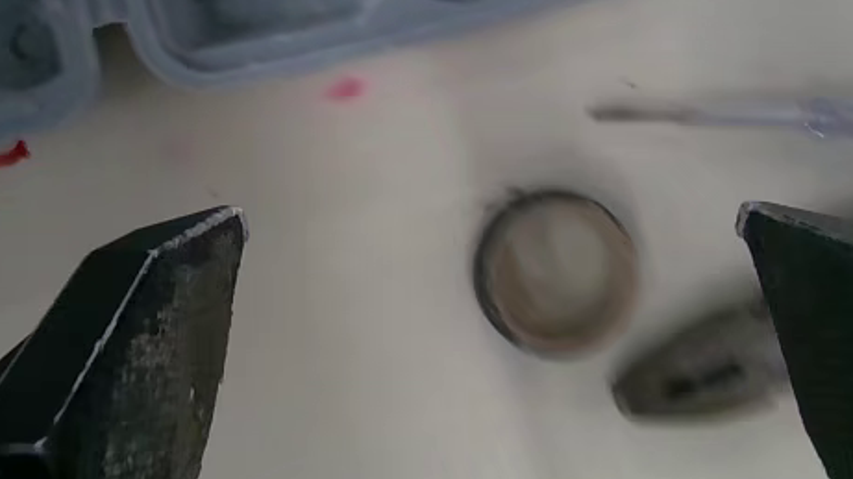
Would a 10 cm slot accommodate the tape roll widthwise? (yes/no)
Yes.
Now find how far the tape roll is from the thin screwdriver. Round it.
Approx. 8 cm.
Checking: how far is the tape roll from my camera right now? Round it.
Approx. 18 cm.
